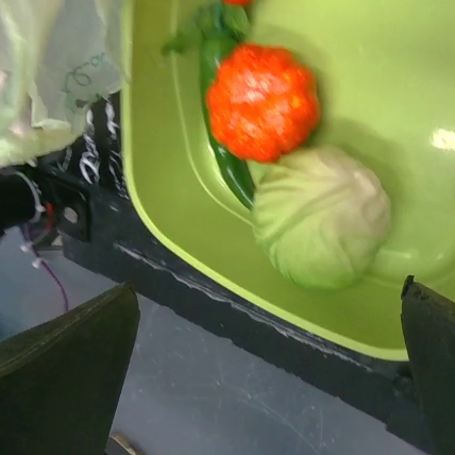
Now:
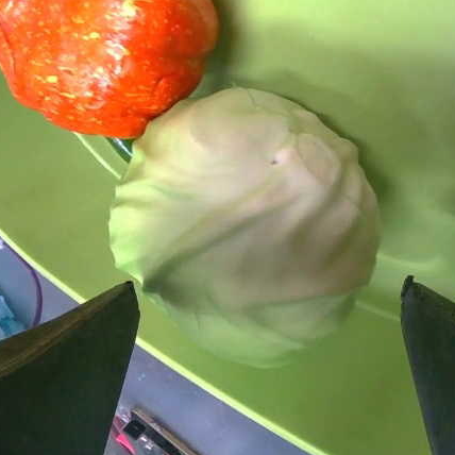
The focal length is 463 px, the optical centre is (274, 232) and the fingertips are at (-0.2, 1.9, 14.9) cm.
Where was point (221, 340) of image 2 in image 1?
[316, 260]
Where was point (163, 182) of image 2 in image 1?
[300, 179]
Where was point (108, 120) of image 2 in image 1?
[267, 152]
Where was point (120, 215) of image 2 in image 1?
[274, 196]
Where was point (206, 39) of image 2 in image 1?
[317, 121]
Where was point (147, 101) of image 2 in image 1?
[288, 145]
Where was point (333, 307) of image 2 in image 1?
[372, 248]
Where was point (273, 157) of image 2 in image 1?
[353, 174]
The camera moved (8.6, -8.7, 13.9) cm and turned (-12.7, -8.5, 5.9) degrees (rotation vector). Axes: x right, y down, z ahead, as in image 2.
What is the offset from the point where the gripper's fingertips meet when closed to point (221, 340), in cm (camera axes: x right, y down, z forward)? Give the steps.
Same point in image 1: (316, 260)
Lens distortion: small
Corrected for the turn = (316, 260) rotated by (12.7, 8.5, -5.9) degrees = (385, 148)
Disparity in y = 148 - 340 = -192 px
Pixels from centre = 148 - 232 = -84 px
Depth = (focal length · move down - pixels from centre · move ahead) / disparity = (463 · (-8.7) - (-84) · 13.9) / (-192) = (-4028.1 - (-1167.6)) / (-192) = -2860.5 / (-192) = 14.9 cm
Right of the camera = (x - centre x) · depth / focal length = (221 - 274) · 14.9 / 463 = -1.7 cm
Down from the camera = (y - centre y) · depth / focal length = (340 - 232) · 14.9 / 463 = 3.5 cm
From the fingertips = (right, down, depth) - fingertips = (-1.7, 3.5, 14.9) - (-0.2, 1.9, 14.9) = (-1.5, 1.6, 0.0) cm
Is that point where the fingertips would close? maybe
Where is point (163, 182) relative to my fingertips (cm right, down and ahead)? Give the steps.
Same point in image 1: (300, 179)
Lens distortion: small
Corrected for the turn = (300, 179) rotated by (12.7, 8.5, -5.9) degrees = (362, 62)
Disparity in x = 362 - 163 = 199 px
Pixels from centre = 362 - 274 = 88 px
Depth = (focal length · move right - pixels from centre · move ahead) / disparity = (463 · 8.6 - 88 · 13.9) / 199 = (3981.8 - 1223.2) / 199 = 2758.6 / 199 = 13.9 cm
Right of the camera = (x - centre x) · depth / focal length = (163 - 274) · 13.9 / 463 = -3.3 cm
Down from the camera = (y - centre y) · depth / focal length = (182 - 232) · 13.9 / 463 = -1.5 cm
From the fingertips = (right, down, depth) - fingertips = (-3.3, -1.5, 13.9) - (-0.2, 1.9, 14.9) = (-3.1, -3.4, -1.0) cm
Is that point where the fingertips would close? no
